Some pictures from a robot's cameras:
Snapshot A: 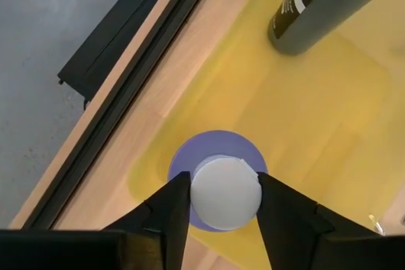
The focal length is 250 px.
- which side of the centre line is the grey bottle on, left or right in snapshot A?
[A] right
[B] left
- A
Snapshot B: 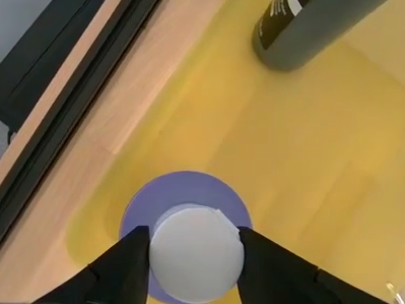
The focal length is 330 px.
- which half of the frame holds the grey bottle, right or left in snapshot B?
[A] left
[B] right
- B
